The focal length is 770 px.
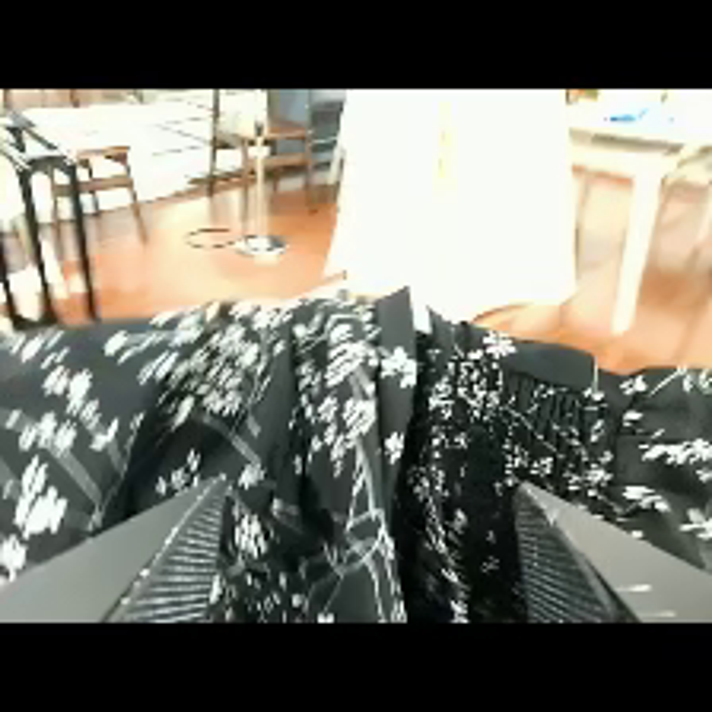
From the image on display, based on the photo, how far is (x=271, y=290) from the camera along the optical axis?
9.153 ft

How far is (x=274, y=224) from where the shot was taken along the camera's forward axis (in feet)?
11.217

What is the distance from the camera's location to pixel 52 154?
1.828 metres

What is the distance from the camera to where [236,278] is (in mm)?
2868

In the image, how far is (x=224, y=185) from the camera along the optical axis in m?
3.750

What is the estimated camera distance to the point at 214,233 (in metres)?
3.273

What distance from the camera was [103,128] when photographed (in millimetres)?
2580

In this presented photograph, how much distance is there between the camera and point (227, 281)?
284.2 cm

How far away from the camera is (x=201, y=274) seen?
288.3 centimetres

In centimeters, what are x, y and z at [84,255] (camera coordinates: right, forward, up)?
(-64.8, 195.2, 29.9)

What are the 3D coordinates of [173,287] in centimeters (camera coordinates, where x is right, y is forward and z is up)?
(-59.3, 276.4, 30.7)

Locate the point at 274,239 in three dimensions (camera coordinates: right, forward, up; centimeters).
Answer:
(-26.0, 322.1, 56.0)
